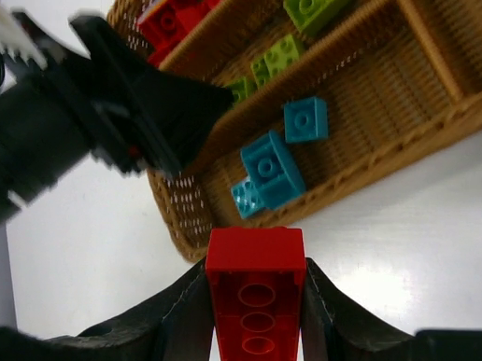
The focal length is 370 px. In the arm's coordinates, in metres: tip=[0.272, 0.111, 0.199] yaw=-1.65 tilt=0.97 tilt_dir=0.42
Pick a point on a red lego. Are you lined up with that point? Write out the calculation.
Red lego: pixel (256, 297)
Where the gripper would land if lowered straight down: (397, 230)
Offset right in the picture ~ 0.013 m, ignoring height (the point only appears left of the landing spot because of the viewpoint)
Offset up in the picture ~ -0.007 m
Picture right, in the arm's axes = (cos(yaw), sin(yaw)) = (cos(-1.65), sin(-1.65)) = (-0.079, -0.997)
Picture up, in the arm's axes = (-sin(yaw), cos(yaw)) = (0.997, -0.079)
Move = offset right * picture right + offset up * picture up = 0.013 * (-0.079, -0.997) + (-0.007) * (0.997, -0.079) = (-0.008, -0.012) m
New position = tip + move = (0.272, 0.111) + (-0.008, -0.012) = (0.264, 0.099) m
Distance to move = sqrt((-0.008)**2 + (-0.012)**2) = 0.014 m
Lined up (within 0.02 m)? 0.014 < 0.02, so yes
